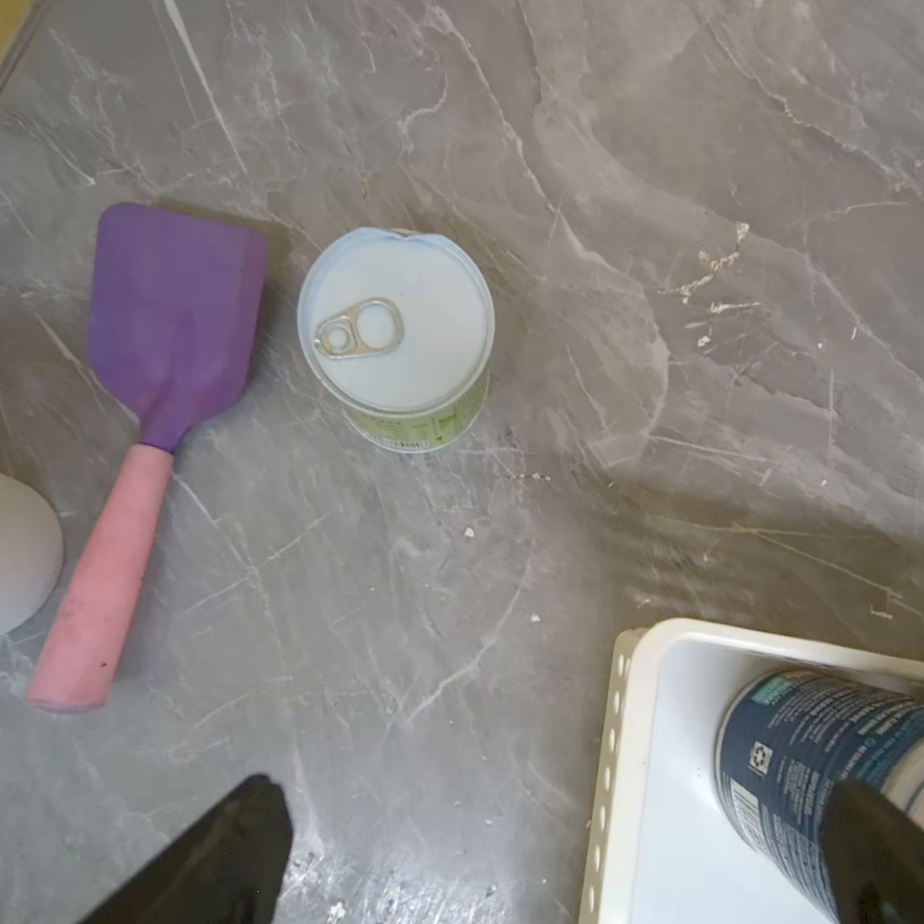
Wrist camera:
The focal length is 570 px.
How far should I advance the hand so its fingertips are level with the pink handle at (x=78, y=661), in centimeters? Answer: It's 10.3 centimeters.
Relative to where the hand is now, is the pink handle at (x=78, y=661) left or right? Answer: Left!
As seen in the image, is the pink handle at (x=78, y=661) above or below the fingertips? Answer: The pink handle at (x=78, y=661) appears above the fingertips in the image.
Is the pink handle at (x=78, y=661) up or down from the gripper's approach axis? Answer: It's down in the gripper's frame.
